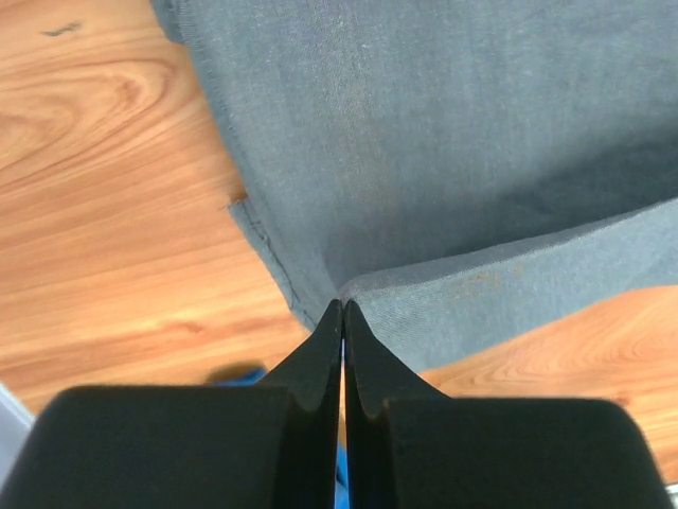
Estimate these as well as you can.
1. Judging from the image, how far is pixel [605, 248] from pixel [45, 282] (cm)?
26.6cm
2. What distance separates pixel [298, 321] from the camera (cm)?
21.6cm
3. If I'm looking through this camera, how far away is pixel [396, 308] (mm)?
202mm
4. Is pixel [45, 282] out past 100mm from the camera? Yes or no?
yes
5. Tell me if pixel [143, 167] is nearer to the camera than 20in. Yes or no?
yes
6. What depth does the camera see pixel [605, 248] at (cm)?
19.4cm
